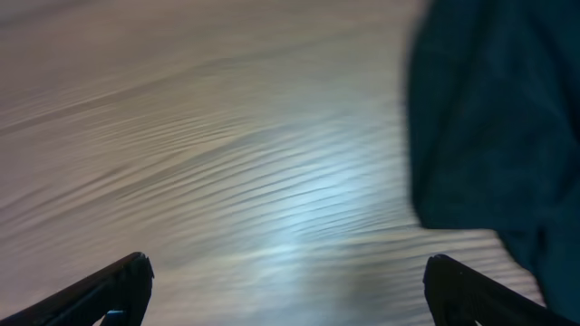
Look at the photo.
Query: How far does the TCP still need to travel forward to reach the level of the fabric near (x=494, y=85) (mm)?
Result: 191 millimetres
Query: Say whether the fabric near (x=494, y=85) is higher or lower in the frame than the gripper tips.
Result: higher
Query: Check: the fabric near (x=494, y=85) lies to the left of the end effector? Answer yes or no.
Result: no
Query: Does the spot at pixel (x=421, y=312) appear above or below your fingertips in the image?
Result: below
